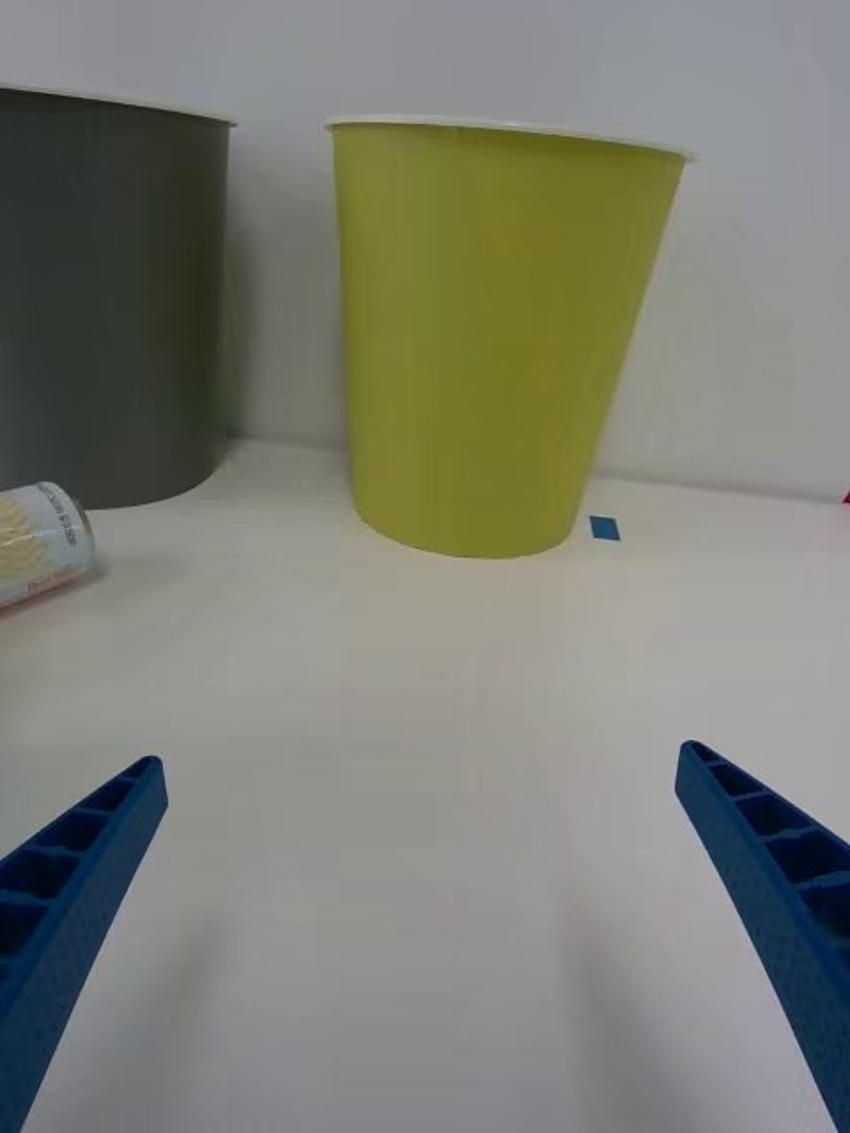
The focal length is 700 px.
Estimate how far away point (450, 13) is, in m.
0.439
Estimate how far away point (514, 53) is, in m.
0.447
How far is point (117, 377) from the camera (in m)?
0.414
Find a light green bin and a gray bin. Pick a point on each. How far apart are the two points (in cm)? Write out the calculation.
Light green bin: at (500, 339), depth ~ 35.8 cm
Gray bin: at (107, 292), depth ~ 38.6 cm
Offset across the image ~ 22.0 cm
Depth offset = 38.6 - 35.8 = 2.8 cm
Total distance = sqrt(offset across the image**2 + depth offset**2) = sqrt(22.0**2 + 2.8**2) = 22.2 cm
